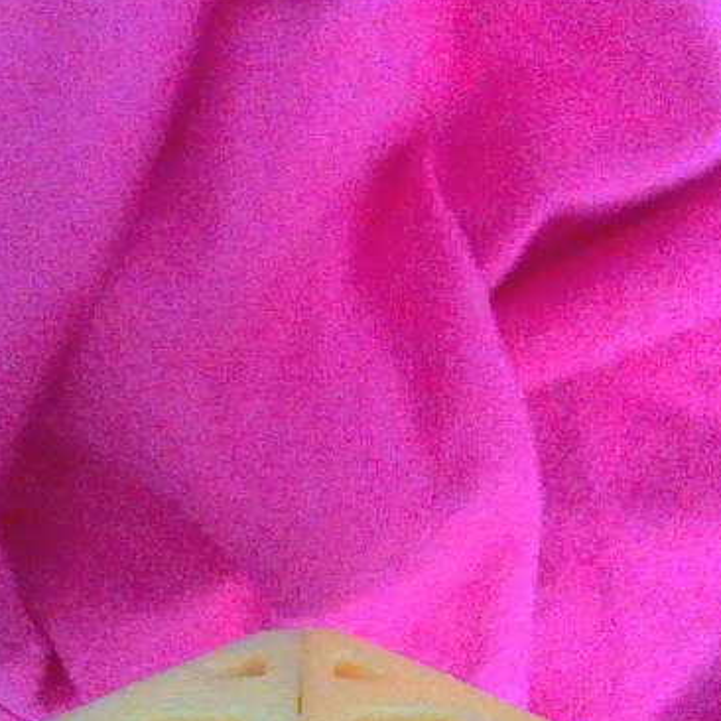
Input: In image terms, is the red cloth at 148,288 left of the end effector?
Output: Yes.
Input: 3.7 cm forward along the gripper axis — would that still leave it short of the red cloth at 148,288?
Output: No.
